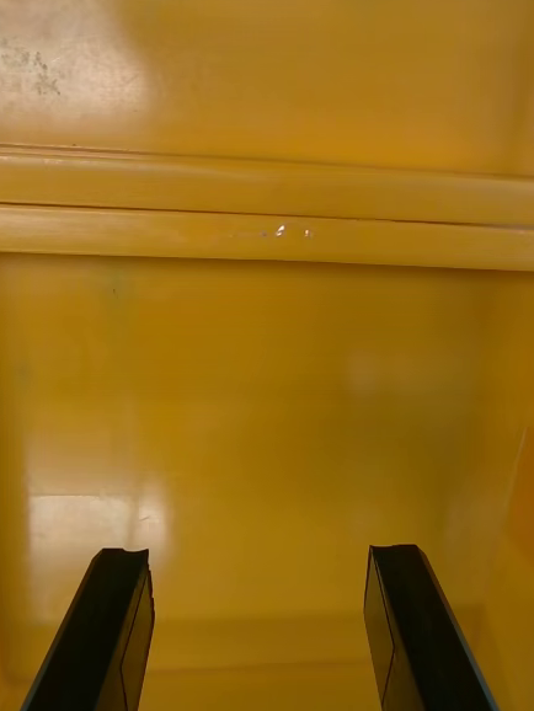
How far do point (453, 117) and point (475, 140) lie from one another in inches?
0.61

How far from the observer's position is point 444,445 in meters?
0.27

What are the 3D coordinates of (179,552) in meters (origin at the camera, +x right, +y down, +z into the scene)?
(-0.050, 0.113, 0.280)

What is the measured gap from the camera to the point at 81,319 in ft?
0.75

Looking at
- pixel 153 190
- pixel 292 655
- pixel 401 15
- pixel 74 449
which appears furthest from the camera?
pixel 292 655

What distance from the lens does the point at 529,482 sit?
10.82 inches

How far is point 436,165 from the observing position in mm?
221

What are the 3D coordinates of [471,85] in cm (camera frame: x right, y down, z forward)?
(9.2, -12.1, 21.1)

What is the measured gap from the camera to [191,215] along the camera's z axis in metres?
0.16

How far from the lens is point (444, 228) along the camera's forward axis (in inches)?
6.54

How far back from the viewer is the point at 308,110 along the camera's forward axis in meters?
0.21

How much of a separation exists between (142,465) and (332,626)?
164 mm

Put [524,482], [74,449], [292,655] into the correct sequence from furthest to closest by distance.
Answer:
[292,655] > [524,482] > [74,449]

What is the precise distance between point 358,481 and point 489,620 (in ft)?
0.46

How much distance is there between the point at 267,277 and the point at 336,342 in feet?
0.16

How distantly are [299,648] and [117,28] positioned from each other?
35.3 cm

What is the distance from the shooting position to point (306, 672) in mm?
316

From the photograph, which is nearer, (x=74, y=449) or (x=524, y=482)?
(x=74, y=449)

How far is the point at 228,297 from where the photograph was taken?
9.15 inches

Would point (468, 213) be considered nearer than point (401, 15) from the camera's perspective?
Yes

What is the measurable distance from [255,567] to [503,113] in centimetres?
27.2

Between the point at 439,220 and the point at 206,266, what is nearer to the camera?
the point at 439,220

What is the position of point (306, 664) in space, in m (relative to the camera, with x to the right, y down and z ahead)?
(0.026, 0.200, 0.318)
